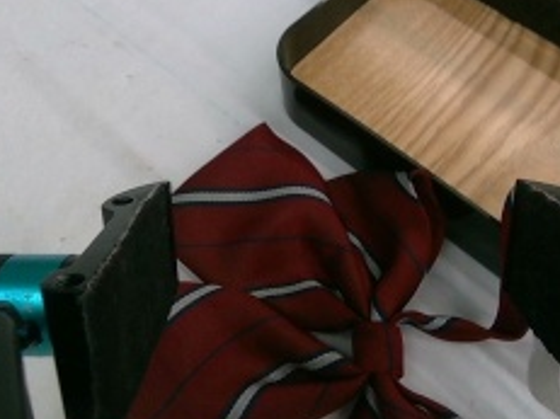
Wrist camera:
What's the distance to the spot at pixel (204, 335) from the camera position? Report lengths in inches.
around 6.6in
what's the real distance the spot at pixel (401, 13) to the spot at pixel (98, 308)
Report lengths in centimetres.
around 19.5cm
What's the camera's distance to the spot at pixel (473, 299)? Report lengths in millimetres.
around 182mm
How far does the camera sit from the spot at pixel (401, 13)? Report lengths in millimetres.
around 223mm
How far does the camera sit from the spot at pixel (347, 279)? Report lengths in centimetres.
around 17.2cm
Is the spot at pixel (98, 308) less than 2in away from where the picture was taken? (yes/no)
no
